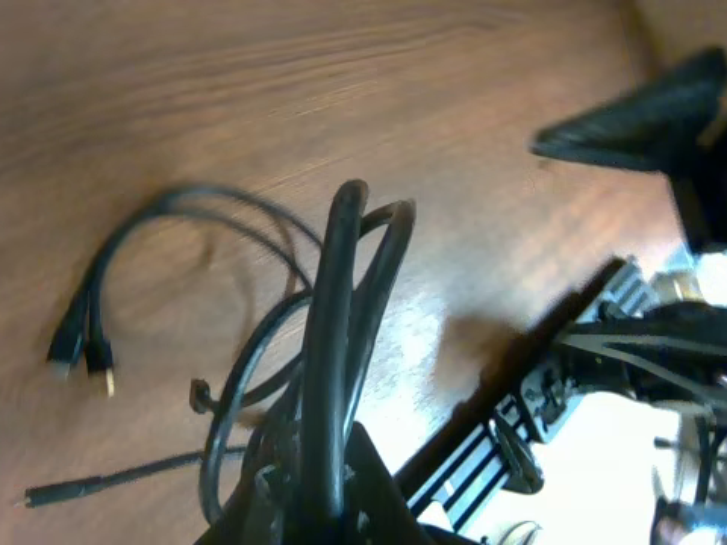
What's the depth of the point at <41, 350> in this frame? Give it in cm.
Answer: 26.0
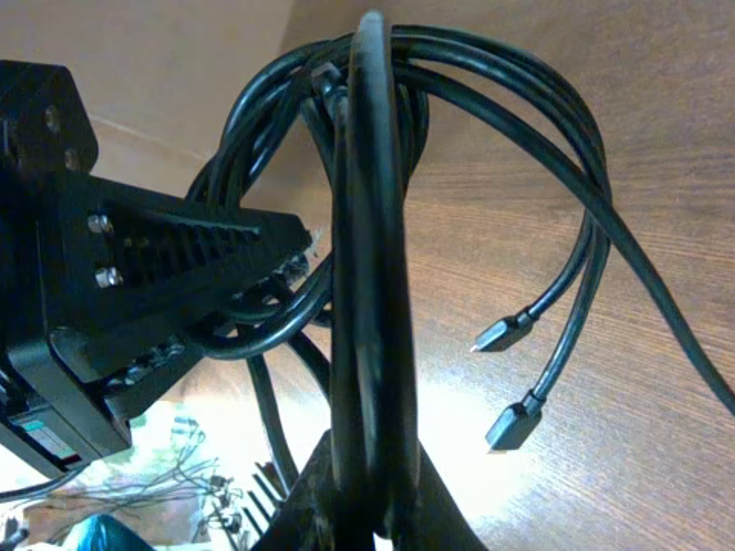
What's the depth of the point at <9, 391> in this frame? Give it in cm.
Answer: 13.0
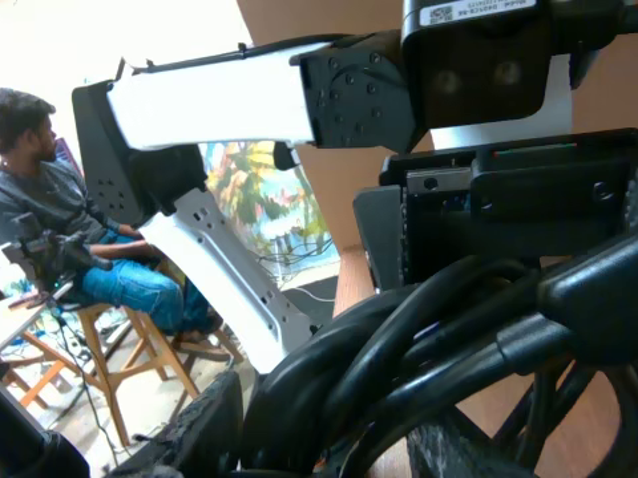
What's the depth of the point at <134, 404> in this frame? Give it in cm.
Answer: 211.7
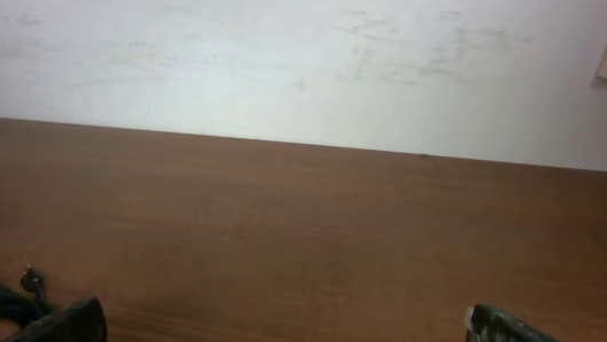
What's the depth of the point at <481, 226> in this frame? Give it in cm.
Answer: 44.0
